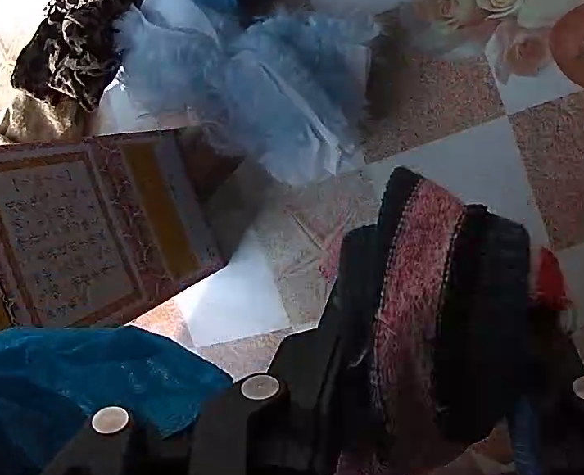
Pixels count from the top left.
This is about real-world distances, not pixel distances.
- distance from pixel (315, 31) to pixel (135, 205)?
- The straight-line distance between pixel (315, 31) and pixel (135, 205) is 0.108m.
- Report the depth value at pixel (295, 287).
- In this image, the depth of pixel (295, 287) is roughly 0.252m.
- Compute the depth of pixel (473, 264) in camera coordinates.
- Measured from the camera, pixel (473, 264) is 0.082m away.
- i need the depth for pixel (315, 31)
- Along the camera's viewing axis, pixel (315, 31) is 0.194m out.
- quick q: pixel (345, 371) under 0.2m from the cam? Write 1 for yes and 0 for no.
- 1
